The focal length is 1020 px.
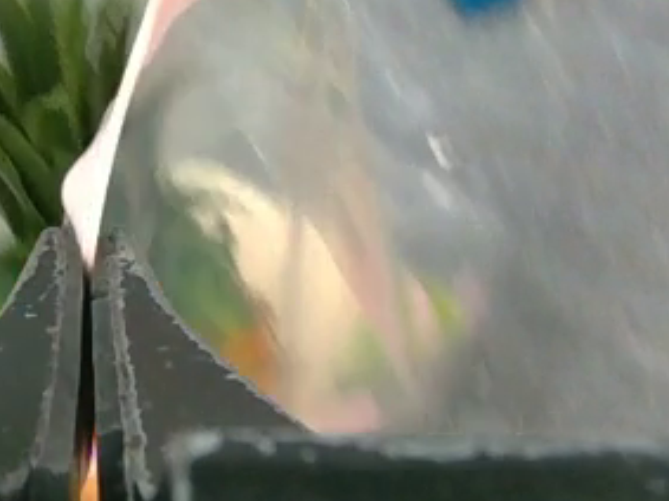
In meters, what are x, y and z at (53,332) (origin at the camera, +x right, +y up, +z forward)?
(-0.028, -0.008, 0.100)

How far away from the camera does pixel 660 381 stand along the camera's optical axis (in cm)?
47.8

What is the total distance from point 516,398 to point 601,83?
169 millimetres

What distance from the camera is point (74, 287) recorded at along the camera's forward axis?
0.376ft

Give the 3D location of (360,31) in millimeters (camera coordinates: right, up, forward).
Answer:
(13, 119, 563)

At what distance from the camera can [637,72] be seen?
0.545 metres

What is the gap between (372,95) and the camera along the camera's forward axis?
54.5cm

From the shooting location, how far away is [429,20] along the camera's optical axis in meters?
0.564

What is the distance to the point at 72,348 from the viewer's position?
0.318 ft

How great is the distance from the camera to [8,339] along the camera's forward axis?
97 mm

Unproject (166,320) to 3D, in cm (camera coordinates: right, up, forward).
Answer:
(-1.7, -0.7, 10.6)

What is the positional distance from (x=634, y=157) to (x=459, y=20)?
0.113 metres

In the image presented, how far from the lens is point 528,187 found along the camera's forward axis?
51.8cm

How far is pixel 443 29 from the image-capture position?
56.0 cm
